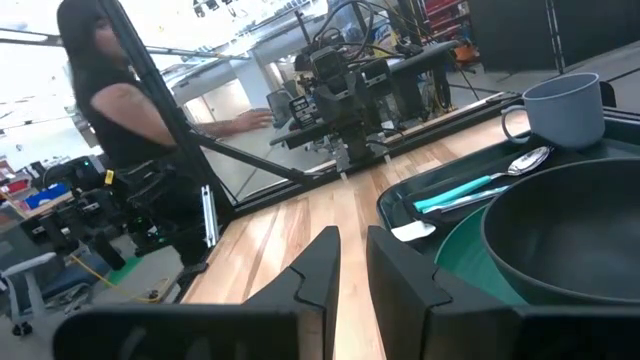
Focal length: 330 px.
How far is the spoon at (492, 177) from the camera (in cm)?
45.1
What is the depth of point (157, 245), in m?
0.838
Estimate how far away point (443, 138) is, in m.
0.718
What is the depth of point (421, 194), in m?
0.513
